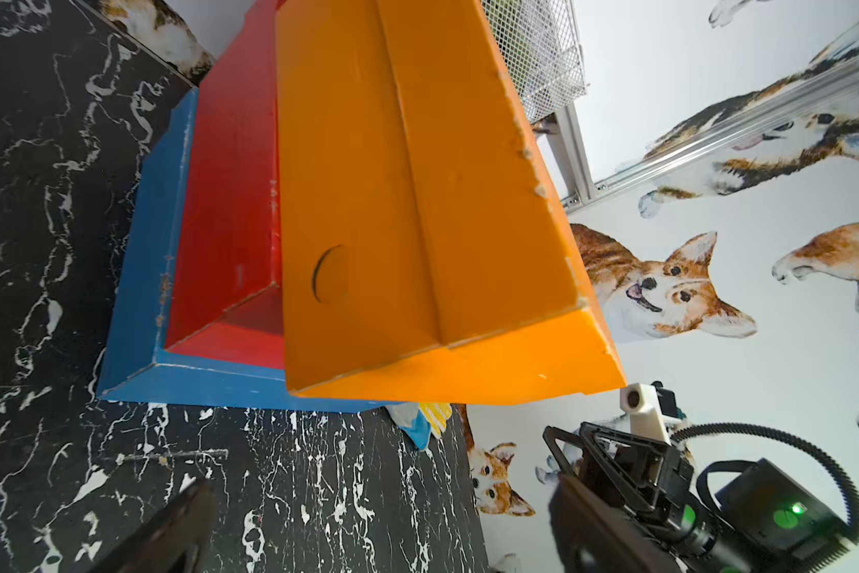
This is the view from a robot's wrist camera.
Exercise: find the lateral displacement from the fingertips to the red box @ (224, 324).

Left by 0.093 meters

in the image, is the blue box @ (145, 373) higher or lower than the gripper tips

Higher

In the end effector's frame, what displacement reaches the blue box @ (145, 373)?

Left by 0.164 meters; down by 0.059 meters; forward by 0.127 meters

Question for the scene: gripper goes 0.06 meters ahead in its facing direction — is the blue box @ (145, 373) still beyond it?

Yep

